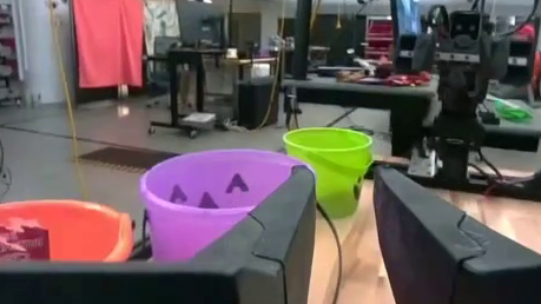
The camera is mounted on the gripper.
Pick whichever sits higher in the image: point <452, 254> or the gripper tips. the gripper tips
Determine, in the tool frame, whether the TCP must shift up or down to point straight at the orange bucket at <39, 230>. down
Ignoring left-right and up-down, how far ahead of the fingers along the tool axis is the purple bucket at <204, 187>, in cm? approx. 30.6 centimetres
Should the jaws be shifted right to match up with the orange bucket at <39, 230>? no
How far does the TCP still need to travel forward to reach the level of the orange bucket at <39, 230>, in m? approx. 0.133 metres
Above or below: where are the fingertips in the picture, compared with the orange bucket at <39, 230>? above
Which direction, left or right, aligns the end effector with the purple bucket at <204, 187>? left
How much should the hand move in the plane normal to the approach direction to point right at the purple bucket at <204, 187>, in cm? left by 14.0 centimetres and down by 18.3 centimetres
